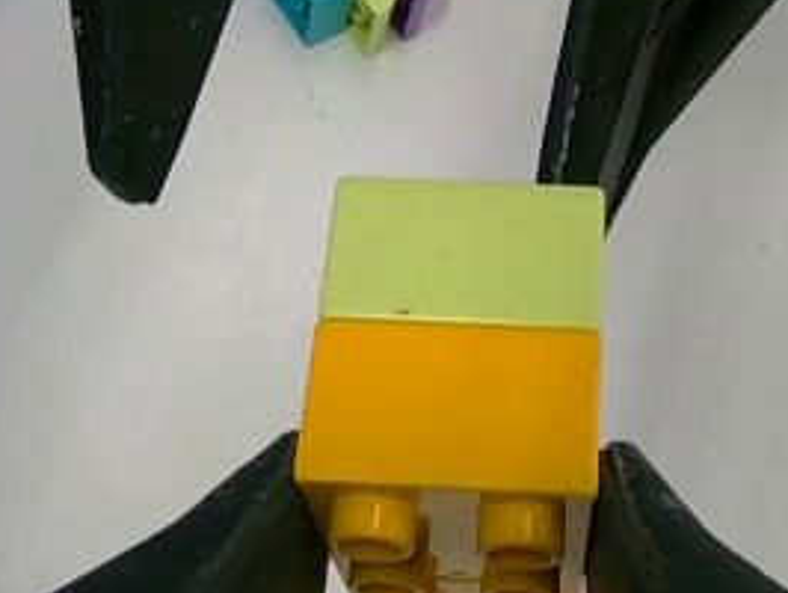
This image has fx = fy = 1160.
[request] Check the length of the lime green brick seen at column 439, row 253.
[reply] 30 mm.
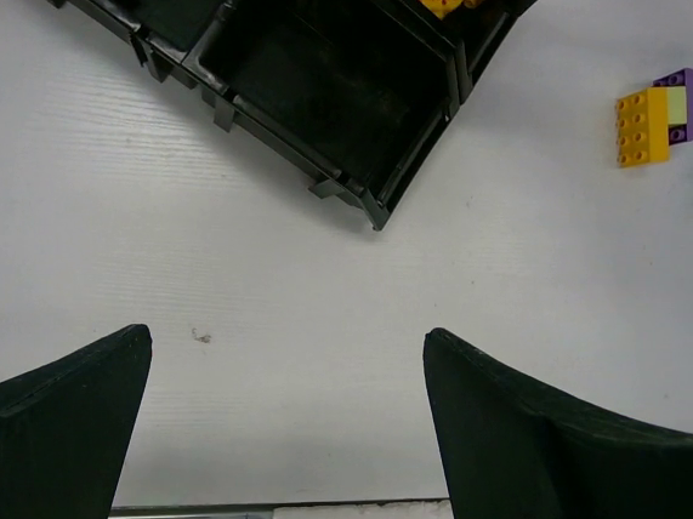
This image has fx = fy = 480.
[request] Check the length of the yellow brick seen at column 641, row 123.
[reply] 60 mm.
